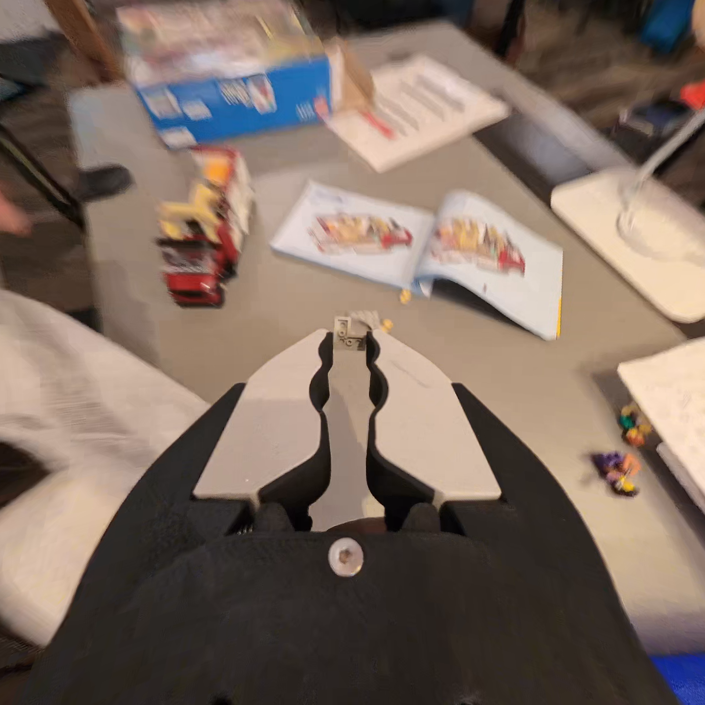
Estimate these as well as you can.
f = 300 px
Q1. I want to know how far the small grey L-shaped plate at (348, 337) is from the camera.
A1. 13.8 cm

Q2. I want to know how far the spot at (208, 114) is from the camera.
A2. 42.2 cm

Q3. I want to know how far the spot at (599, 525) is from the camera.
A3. 24.5 cm

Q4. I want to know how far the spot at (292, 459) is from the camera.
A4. 7.1 cm

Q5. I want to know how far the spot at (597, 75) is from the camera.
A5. 234.1 cm

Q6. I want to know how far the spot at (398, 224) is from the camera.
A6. 38.3 cm

